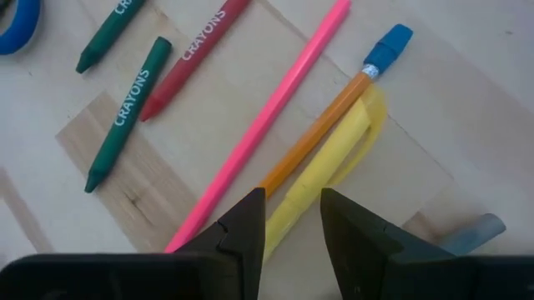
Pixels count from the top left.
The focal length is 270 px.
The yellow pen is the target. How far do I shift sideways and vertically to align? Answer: 3.2cm to the right, then 2.9cm up
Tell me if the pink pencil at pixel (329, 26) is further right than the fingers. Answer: Yes
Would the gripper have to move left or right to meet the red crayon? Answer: Left
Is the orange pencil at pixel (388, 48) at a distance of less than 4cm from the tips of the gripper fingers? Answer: No
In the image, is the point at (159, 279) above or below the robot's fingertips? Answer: Below
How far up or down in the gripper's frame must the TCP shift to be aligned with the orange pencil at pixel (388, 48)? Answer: 5.7cm up
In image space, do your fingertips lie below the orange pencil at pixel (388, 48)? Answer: Yes
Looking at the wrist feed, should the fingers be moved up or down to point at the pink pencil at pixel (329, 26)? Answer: Up
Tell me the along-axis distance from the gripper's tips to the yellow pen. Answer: 2.1cm
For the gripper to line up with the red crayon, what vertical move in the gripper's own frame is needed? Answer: 6.0cm up
